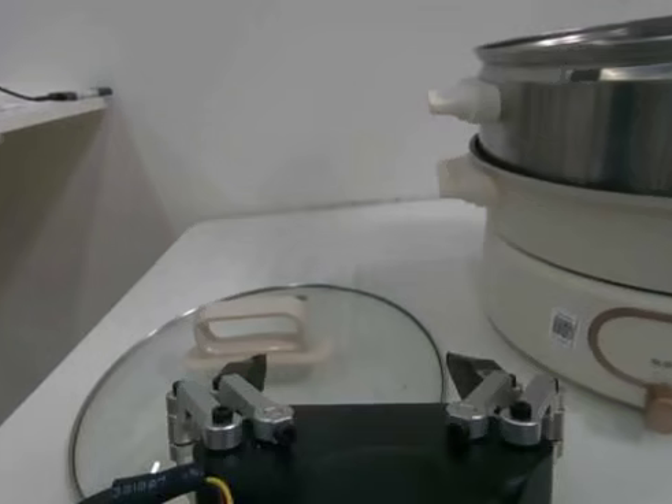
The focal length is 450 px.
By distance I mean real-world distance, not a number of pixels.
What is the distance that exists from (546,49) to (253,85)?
1.585 ft

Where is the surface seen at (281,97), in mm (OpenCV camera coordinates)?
(-79, -221, 648)

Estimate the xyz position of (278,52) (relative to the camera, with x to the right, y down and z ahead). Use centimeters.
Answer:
(-8.0, -27.5, 62.3)

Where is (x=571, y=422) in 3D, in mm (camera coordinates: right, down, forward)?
(149, 108, 283)

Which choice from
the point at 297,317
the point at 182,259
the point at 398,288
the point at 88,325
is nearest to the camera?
the point at 297,317

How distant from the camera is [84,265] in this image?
2.547 feet

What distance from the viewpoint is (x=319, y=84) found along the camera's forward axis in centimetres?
63.7

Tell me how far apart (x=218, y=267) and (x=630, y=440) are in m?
0.445

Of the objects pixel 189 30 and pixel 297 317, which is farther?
pixel 189 30

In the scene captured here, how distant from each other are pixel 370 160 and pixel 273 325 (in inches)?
15.28

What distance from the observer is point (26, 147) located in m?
0.695

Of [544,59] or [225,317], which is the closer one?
[544,59]

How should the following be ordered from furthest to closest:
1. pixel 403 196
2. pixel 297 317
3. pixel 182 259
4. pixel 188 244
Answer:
pixel 403 196 → pixel 188 244 → pixel 182 259 → pixel 297 317

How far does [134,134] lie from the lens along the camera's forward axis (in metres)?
0.682

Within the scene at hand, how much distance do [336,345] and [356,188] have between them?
14.26 inches

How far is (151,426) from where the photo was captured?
12.63 inches

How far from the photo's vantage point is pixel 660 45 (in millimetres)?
198

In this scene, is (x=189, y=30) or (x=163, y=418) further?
(x=189, y=30)

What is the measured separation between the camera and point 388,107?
0.644 metres

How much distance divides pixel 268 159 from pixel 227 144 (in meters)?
0.065

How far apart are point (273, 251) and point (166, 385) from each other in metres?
0.258

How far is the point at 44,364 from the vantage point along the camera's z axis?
2.859ft

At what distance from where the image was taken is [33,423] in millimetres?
341
